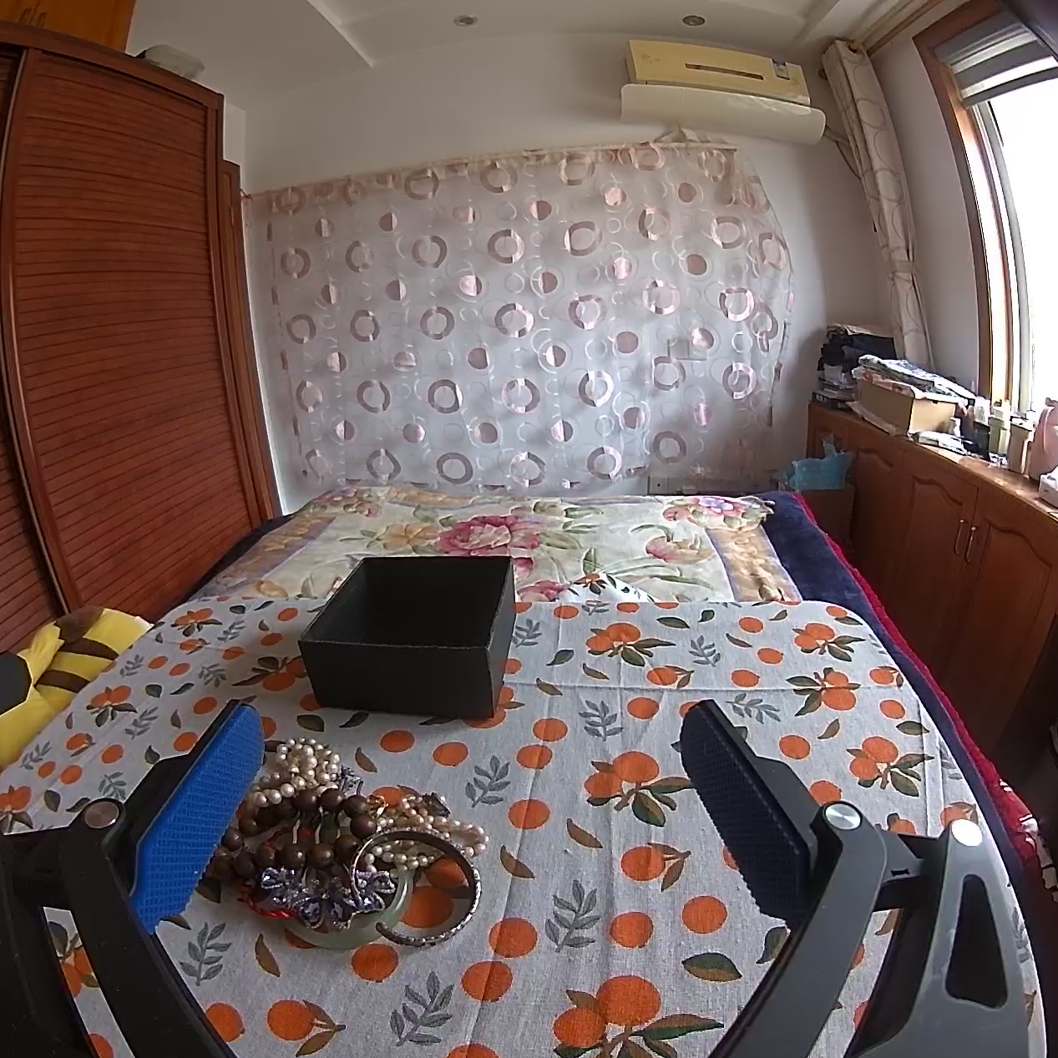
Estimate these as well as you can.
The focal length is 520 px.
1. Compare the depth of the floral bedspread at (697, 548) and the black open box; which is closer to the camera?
The black open box
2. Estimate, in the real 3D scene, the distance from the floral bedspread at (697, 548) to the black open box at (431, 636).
Around 90.7 cm
